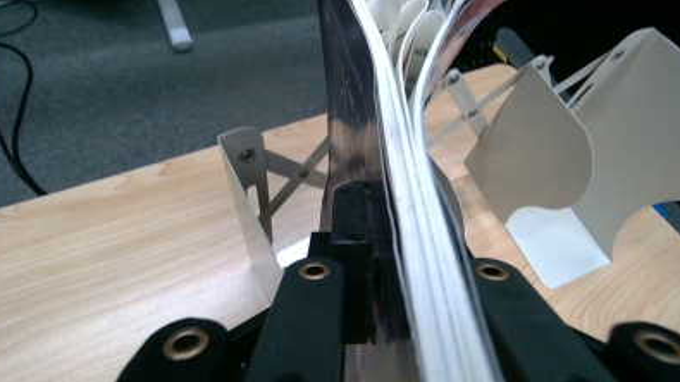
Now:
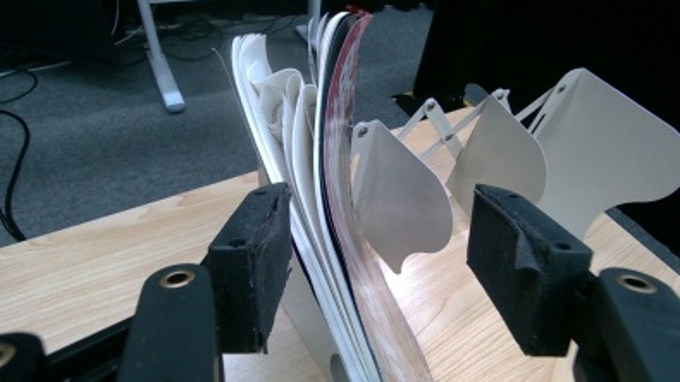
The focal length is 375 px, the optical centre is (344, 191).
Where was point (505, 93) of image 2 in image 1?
[547, 62]
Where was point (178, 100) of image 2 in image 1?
[185, 38]
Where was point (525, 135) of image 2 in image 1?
[567, 113]
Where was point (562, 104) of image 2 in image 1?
[616, 71]
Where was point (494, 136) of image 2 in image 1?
[527, 114]
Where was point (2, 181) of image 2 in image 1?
[8, 121]
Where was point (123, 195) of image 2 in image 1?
[129, 139]
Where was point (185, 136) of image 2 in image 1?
[192, 78]
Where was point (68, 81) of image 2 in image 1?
[69, 13]
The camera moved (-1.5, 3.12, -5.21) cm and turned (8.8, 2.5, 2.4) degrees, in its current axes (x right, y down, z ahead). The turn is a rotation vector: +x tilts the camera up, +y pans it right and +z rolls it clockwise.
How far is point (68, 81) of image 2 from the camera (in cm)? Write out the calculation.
In image 1: (69, 13)
Lens distortion: small
With the camera's turn undone = (69, 13) rotated by (-8.8, -2.5, -2.4) degrees = (54, 86)
Shift in x = 54 − 68 = -14 px
Pixels from centre = 54 − 344 = -290 px
Depth = (focal length × move right − pixels from centre × move ahead) / shift = (375 × (-1.5) − (-290) × (-5.21)) / (-14) = (-562.5 − 1510.9) / (-14) = -2073.4 / (-14) = 148.1 cm
